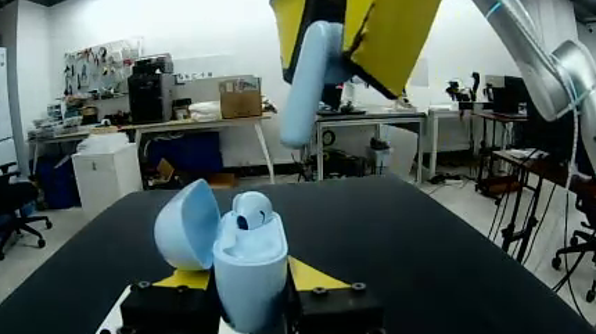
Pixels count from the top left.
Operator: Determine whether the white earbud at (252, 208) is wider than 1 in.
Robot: No.
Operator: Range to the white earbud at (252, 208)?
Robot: 105 mm.
